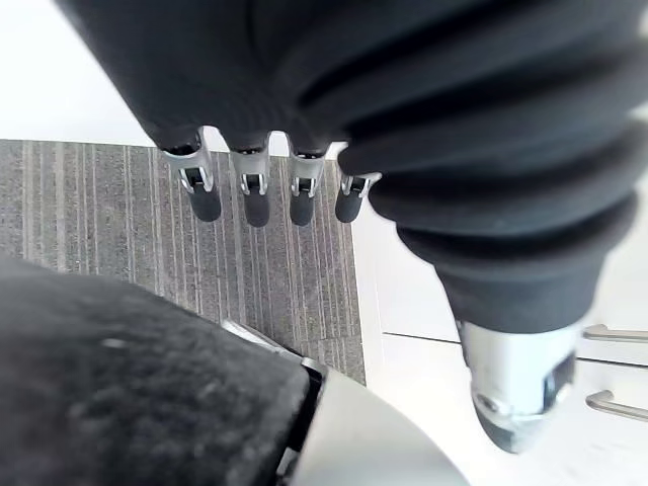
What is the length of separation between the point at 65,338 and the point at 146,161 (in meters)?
0.655

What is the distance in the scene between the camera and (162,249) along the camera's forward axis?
0.596m

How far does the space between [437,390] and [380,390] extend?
0.199 m

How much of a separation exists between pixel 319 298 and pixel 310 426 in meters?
0.630

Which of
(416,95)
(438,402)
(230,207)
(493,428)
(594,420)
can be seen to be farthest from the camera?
(230,207)

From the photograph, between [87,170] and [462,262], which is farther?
[87,170]

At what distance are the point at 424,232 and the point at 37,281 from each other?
91 millimetres

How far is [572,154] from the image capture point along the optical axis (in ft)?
0.174

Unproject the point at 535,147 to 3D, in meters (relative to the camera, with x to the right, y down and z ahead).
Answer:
(0.034, -0.017, 0.051)

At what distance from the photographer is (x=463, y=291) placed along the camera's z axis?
74 millimetres

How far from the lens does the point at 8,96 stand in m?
0.434

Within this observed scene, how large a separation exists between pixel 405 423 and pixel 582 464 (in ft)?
1.068

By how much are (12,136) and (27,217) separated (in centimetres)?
14.9

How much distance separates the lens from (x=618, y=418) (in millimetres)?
248

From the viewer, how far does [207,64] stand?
0.214 feet

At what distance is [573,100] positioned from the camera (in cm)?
4.7

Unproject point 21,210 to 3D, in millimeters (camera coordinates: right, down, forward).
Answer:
(-537, -69, 527)

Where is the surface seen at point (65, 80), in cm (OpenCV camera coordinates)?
(-36.8, -23.4, 42.1)

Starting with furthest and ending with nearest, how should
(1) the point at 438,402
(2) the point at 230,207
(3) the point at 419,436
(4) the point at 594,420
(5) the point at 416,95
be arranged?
(2) the point at 230,207 → (1) the point at 438,402 → (4) the point at 594,420 → (3) the point at 419,436 → (5) the point at 416,95

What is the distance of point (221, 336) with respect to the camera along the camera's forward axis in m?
0.081

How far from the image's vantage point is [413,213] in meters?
0.070

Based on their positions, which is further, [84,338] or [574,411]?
[574,411]

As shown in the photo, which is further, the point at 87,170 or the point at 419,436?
the point at 87,170
